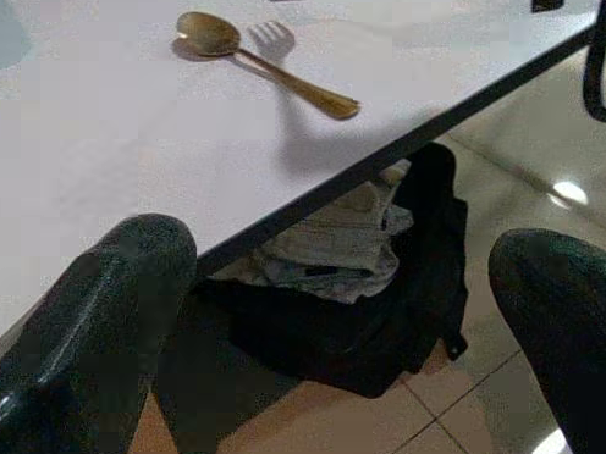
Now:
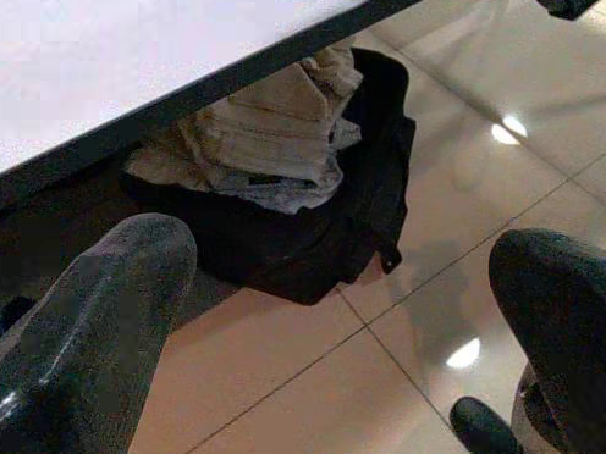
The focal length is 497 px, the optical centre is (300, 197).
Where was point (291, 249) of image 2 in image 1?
[352, 340]
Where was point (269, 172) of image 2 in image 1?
[325, 263]
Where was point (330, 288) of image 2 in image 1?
[394, 379]
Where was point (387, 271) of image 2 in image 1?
[453, 359]
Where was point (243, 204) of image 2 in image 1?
[302, 297]
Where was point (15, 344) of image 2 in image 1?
on the gripper
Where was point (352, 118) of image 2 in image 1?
[403, 204]
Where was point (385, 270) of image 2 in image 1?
[450, 357]
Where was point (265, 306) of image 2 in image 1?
[329, 400]
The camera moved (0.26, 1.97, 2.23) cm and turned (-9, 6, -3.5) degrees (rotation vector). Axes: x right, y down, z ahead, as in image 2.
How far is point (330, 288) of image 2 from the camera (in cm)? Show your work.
Match in image 1: (394, 379)
Lens distortion: small
Without the rotation = (394, 379) rotated by (9, -6, 3.5) degrees = (330, 296)
Disparity in y = 296 - 288 = 8 px, too small to triangulate
Depth by eye ≈ 88.5 cm
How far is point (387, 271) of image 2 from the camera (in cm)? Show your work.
Match in image 1: (453, 359)
Lens distortion: small
Without the rotation = (453, 359) rotated by (9, -6, 3.5) degrees = (386, 280)
Disparity in y = 280 - 271 = 9 px, too small to triangulate
Depth by eye ≈ 90.9 cm
